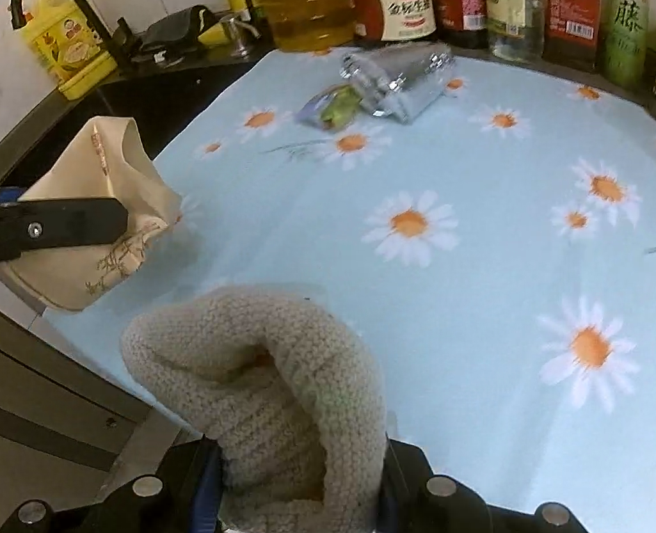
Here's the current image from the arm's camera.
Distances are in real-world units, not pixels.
Prompt: Calculate the distance from the spot at 461,450 to the spot at 383,118.
Response: 264 mm

Prompt: Which is at a greater distance from the camera, the spot at 10,97 or the spot at 461,450?
Response: The spot at 10,97

Prompt: Which of the spot at 623,364 and the spot at 383,118 is at the greater distance from the camera?
Response: The spot at 383,118

Prompt: When you look at this picture and think about how far things are from the camera, which would you say is nearer, the spot at 534,37 or the spot at 502,149?
Response: The spot at 502,149

Prompt: camera to the spot at 299,115 distance pls
Response: 348 mm

Prompt: Measure how far the spot at 10,97 and the spot at 623,364 are from each other.
Response: 914 mm

Prompt: How far off is the spot at 502,149 from the spot at 299,115?
Response: 182 mm

